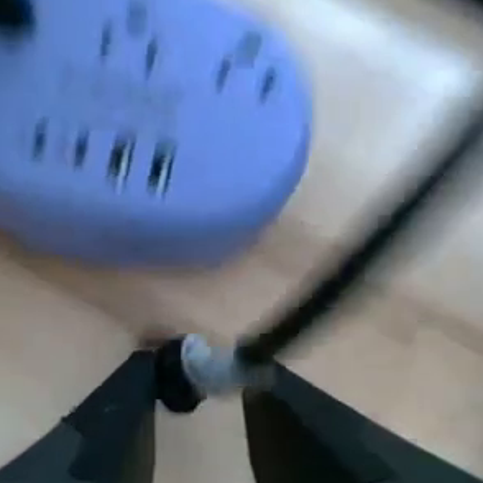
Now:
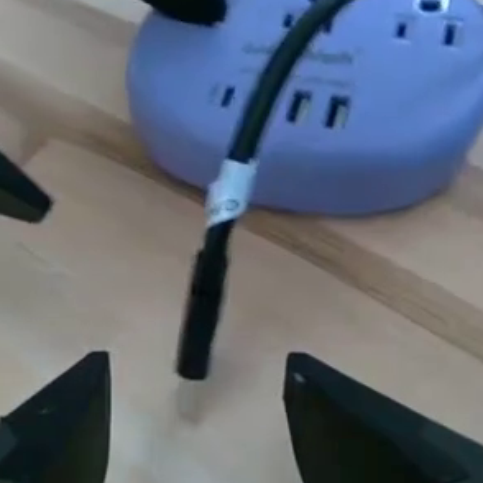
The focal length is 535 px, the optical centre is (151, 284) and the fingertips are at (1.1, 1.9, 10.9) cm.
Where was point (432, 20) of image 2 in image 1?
[250, 67]
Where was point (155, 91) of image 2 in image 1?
out of view
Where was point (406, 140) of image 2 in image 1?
[229, 206]
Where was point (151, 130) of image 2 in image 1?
out of view
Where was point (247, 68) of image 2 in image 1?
[61, 100]
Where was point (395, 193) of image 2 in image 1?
[210, 254]
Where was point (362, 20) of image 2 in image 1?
[183, 55]
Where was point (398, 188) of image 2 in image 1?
[215, 250]
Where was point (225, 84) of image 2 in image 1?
[37, 118]
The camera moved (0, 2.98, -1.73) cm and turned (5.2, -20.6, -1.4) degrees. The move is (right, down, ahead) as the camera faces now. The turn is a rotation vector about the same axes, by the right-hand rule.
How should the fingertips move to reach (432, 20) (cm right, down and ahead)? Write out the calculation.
Match in image 1: (250, 67)
Lens distortion: small
Without the rotation = (250, 67) rotated by (-5.2, 20.6, 1.4) degrees = (471, 100)
Parallax in y = 100 - 20 = 80 px
Pixels from centre = 100 - 284 = -184 px
Depth = (focal length × move down - pixels from centre × move ahead) / parallax = (535 × 2.98 - (-184) × (-1.73)) / 80 = (1594.3 - 318.32) / 80 = 1275.98 / 80 = 15.9 cm
Right of the camera ≈ 8.5 cm
Down from the camera ≈ -7.9 cm
From the fingertips = (right, down, depth) - fingertips = (8.5, -7.9, 15.9) - (1.1, 1.9, 10.9) = (7.4, -9.8, 5.0) cm
Between the fingers? no
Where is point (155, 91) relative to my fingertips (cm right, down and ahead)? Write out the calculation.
Match in image 1: out of view, so can't triangulate
Depth by eye ≈ 15.9 cm
Right of the camera = (x - centre x) × depth / focal length = (155 - 151) × 15.9 / 535 = 0.1 cm
Down from the camera = (y - centre y) × depth / focal length = (91 - 284) × 15.9 / 535 = -5.7 cm
From the fingertips = (right, down, depth) - fingertips = (0.1, -5.7, 15.9) - (1.1, 1.9, 10.9) = (-1.0, -7.6, 5.0) cm
Between the fingers? no
